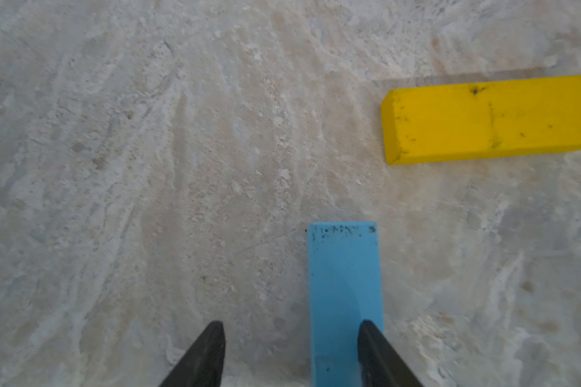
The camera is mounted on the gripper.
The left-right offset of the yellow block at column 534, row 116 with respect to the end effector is 10 centimetres right.
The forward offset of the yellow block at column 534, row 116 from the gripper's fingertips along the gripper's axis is 5 centimetres.
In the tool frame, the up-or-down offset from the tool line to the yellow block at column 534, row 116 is 6 centimetres up.
